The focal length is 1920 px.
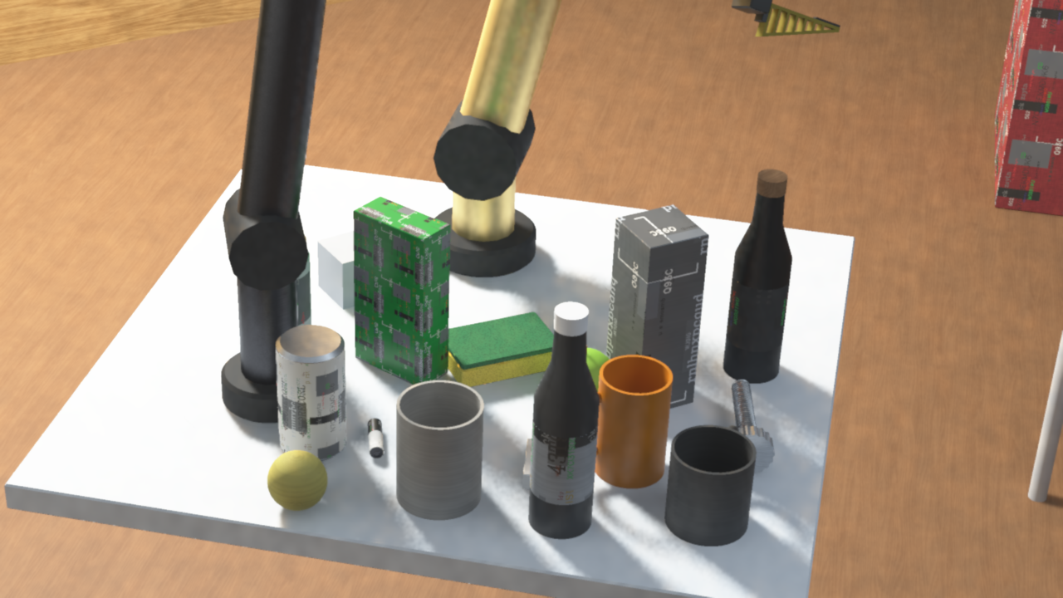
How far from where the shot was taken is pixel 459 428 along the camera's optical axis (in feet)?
5.758

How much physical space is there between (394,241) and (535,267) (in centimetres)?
32.4

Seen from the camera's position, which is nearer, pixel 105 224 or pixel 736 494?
pixel 736 494

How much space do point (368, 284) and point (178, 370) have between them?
22.1 centimetres

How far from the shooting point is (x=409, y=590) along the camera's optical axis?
271.8 centimetres

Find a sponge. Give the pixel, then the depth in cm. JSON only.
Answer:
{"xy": [499, 349], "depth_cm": 200.7}

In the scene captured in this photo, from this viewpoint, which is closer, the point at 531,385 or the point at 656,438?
the point at 656,438

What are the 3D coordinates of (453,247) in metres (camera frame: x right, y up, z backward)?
(-0.089, 0.058, -2.180)

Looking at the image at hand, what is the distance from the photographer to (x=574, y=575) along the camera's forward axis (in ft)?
5.714

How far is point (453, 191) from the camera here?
214.8 cm

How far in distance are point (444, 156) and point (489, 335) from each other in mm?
226

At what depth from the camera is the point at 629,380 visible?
1872mm

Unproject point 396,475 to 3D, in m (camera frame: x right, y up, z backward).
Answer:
(-0.128, -0.167, -1.819)

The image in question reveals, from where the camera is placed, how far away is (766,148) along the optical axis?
156.11 inches

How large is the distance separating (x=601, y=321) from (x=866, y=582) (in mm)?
858

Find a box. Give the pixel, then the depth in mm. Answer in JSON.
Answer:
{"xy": [401, 291], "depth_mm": 1949}

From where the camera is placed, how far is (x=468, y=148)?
6.944ft

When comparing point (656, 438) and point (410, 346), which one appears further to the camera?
point (410, 346)

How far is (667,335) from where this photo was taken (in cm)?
192.3
